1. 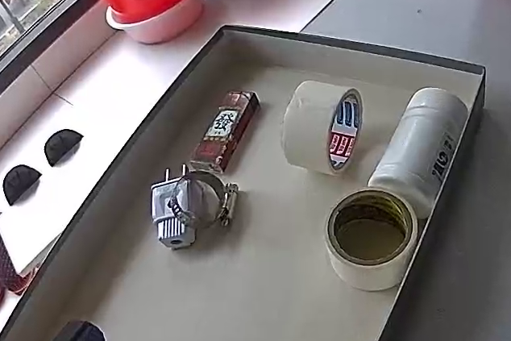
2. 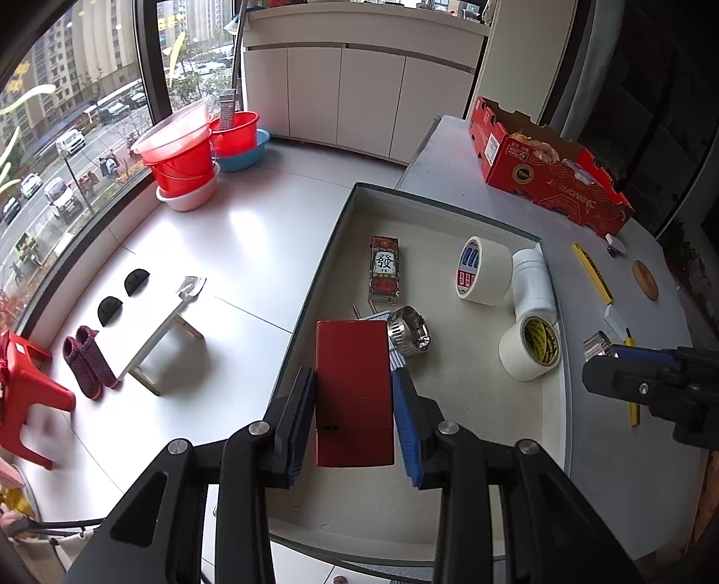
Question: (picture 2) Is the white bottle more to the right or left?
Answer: right

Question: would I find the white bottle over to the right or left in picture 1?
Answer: right

